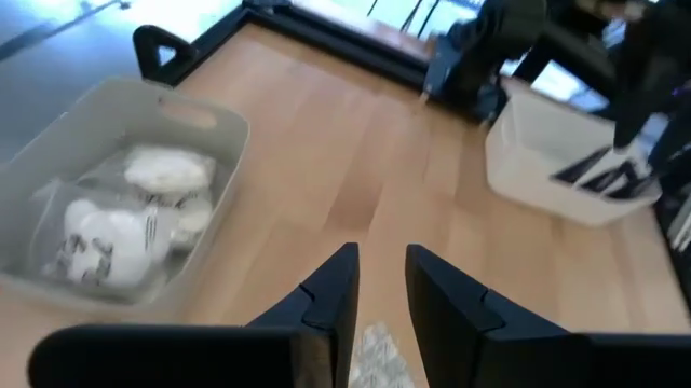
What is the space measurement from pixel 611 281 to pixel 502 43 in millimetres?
337

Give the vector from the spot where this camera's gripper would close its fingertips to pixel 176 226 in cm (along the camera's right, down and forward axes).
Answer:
(-15.8, 0.6, 19.0)

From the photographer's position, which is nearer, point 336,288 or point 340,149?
point 336,288

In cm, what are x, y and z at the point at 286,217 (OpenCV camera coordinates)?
(-6.6, 2.1, 37.1)

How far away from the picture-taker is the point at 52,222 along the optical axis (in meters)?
0.255

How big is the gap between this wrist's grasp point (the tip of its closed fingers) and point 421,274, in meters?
0.025

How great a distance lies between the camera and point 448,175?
47.4cm

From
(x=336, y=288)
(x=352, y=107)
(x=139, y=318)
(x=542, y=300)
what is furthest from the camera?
(x=352, y=107)

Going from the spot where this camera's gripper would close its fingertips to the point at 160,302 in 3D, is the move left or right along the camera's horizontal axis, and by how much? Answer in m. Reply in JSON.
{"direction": "left", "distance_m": 0.139}

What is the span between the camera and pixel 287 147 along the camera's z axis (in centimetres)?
42.9

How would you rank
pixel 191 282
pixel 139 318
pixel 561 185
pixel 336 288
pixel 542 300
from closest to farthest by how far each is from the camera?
pixel 336 288
pixel 139 318
pixel 191 282
pixel 542 300
pixel 561 185

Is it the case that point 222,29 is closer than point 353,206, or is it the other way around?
point 353,206

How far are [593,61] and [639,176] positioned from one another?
0.363m

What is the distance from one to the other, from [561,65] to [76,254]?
33.44 inches

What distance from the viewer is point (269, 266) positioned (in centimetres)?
33.4

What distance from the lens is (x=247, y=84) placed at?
475mm

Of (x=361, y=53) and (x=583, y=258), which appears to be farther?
(x=361, y=53)

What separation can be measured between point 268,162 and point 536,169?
12.73 inches

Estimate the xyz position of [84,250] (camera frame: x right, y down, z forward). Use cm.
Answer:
(-19.2, 3.9, 25.1)

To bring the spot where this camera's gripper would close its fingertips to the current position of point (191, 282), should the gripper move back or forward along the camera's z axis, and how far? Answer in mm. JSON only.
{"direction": "forward", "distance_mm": 191}

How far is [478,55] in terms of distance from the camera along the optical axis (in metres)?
0.490

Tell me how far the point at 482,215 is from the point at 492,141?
0.398 feet

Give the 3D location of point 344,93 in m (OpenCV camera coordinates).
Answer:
(-0.006, -0.155, 0.519)

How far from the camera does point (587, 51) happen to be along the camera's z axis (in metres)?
0.679

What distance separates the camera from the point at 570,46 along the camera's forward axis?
2.266ft

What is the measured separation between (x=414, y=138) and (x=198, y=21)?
359mm

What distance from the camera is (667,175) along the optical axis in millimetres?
551
